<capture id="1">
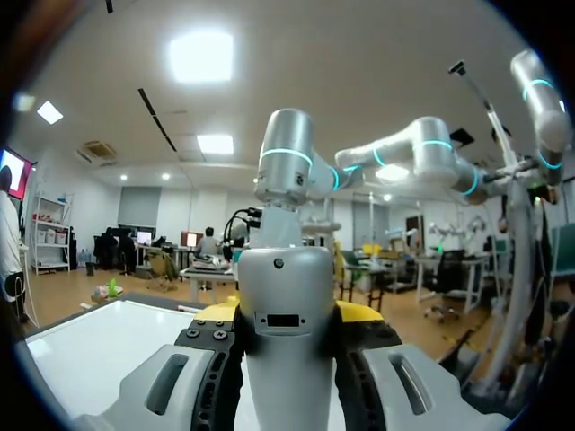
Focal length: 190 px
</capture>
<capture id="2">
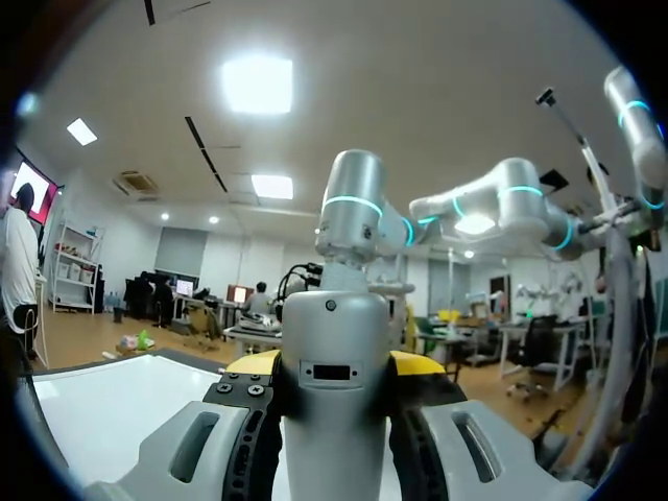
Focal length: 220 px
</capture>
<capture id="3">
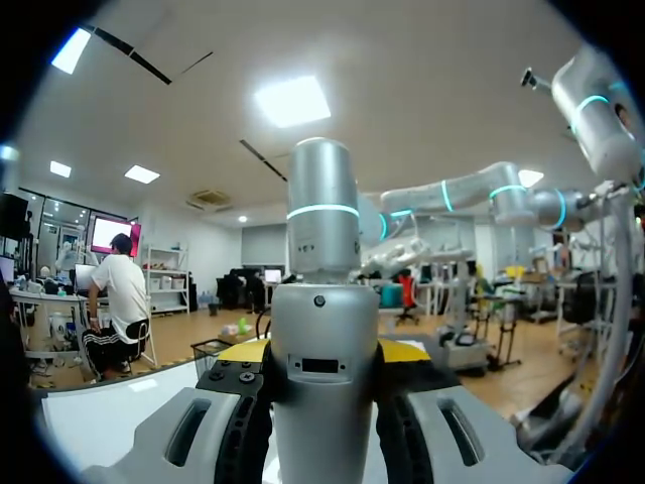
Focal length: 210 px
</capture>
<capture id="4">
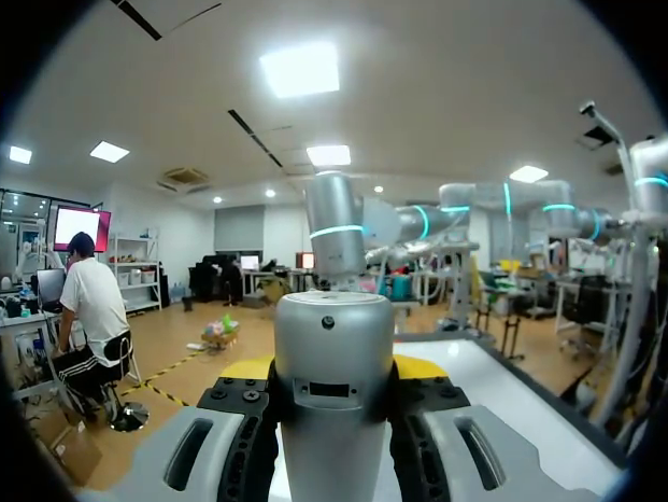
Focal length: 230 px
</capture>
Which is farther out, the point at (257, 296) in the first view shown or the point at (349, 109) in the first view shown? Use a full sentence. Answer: Seen from the camera, of the point at (257, 296) in the first view shown and the point at (349, 109) in the first view shown the further one is the point at (349, 109) in the first view shown.
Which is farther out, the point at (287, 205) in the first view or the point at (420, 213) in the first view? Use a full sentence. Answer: When the point at (287, 205) in the first view and the point at (420, 213) in the first view are compared by camera distance, the farther is the point at (420, 213) in the first view.
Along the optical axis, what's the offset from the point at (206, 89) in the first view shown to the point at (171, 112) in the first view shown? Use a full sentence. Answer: With the point at (206, 89) in the first view shown set to zero depth, the point at (171, 112) in the first view shown sits at 26 cm.
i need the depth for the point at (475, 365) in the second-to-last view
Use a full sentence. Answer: The point at (475, 365) in the second-to-last view sits 147 cm from the camera.
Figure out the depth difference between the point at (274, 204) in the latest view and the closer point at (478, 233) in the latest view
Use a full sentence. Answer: The depth of the point at (274, 204) in the latest view minus the depth of the point at (478, 233) in the latest view comes out to 127 cm.
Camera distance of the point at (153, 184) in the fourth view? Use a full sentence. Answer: The point at (153, 184) in the fourth view lies at roughly 343 cm from the camera.
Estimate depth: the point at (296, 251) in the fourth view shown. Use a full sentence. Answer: By my estimate, the point at (296, 251) in the fourth view shown is 523 cm from the camera.
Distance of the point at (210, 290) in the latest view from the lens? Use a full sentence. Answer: The point at (210, 290) in the latest view lies at roughly 482 cm from the camera.
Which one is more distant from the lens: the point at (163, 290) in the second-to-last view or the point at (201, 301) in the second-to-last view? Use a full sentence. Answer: Ranking the point at (163, 290) in the second-to-last view and the point at (201, 301) in the second-to-last view by depth, the farther comes out as the point at (201, 301) in the second-to-last view.
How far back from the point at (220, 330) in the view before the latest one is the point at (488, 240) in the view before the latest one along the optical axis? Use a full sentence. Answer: With the point at (220, 330) in the view before the latest one set to zero depth, the point at (488, 240) in the view before the latest one sits at 57 cm.
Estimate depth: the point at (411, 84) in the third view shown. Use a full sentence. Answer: The range from the camera to the point at (411, 84) in the third view shown is 139 cm.
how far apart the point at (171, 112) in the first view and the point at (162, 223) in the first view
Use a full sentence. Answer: As the crow flies, the point at (171, 112) in the first view to the point at (162, 223) in the first view is 326 cm.
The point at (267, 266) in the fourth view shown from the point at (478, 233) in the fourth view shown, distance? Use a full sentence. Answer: The Euclidean distance from the point at (267, 266) in the fourth view shown to the point at (478, 233) in the fourth view shown measures 476 cm.
